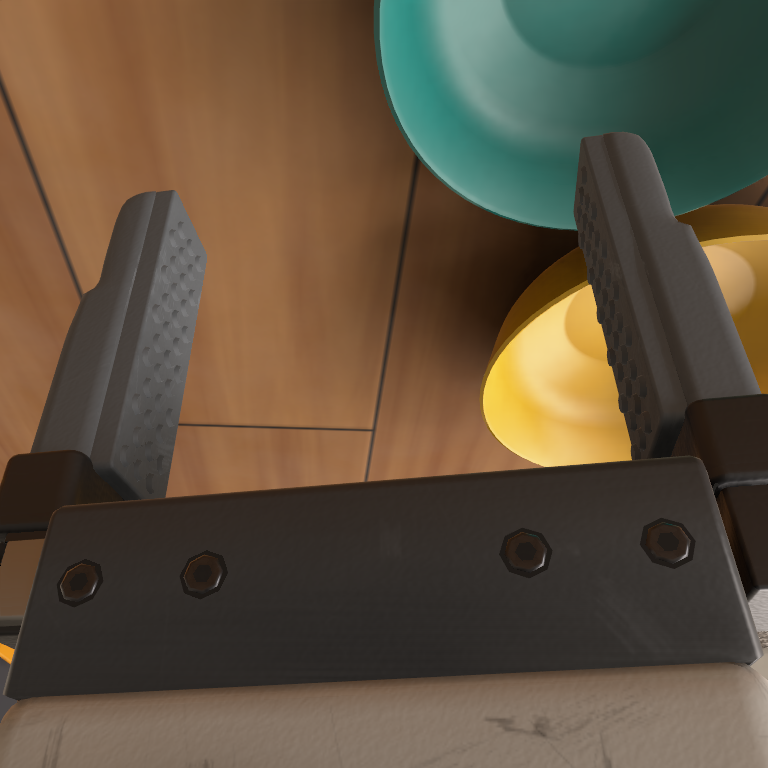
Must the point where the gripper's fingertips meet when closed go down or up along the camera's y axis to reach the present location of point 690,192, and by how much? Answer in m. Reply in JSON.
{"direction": "up", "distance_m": 0.028}

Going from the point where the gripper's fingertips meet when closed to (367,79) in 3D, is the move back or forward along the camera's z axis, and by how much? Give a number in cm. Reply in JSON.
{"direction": "forward", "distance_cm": 10.7}

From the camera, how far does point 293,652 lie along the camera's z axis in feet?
0.210

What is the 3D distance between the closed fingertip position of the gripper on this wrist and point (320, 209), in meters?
0.158

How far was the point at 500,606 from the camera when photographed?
2.51 inches

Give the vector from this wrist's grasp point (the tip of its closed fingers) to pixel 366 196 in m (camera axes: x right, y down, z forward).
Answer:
(-0.006, -0.040, 0.148)

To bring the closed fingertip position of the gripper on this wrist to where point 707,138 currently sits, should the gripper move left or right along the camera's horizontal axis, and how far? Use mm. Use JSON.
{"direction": "right", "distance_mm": 105}

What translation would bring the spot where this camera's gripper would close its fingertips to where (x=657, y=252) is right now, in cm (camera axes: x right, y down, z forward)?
(3.9, 1.5, -2.8)

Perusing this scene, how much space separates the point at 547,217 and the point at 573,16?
5.9cm

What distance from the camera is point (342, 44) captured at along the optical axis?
22.3 cm

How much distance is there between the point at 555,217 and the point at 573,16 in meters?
0.059

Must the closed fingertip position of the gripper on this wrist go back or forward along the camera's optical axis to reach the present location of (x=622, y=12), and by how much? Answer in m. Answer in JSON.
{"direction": "forward", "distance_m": 0.084}

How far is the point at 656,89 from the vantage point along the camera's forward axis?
227 mm

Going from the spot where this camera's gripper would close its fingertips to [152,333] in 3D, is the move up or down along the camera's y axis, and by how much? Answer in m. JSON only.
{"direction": "down", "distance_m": 0.025}

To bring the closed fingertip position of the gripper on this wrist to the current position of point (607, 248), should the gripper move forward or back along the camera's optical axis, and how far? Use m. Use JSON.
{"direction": "back", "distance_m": 0.022}

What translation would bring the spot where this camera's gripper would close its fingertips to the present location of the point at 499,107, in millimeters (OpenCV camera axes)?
(38, -56, 101)

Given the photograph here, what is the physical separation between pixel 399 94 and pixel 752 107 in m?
0.113

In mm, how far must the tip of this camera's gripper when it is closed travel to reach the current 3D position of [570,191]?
128

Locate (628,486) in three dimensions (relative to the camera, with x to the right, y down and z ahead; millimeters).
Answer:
(24, 10, 69)

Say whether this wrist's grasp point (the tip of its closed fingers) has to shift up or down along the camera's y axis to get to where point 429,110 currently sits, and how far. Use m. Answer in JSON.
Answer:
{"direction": "up", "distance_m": 0.048}
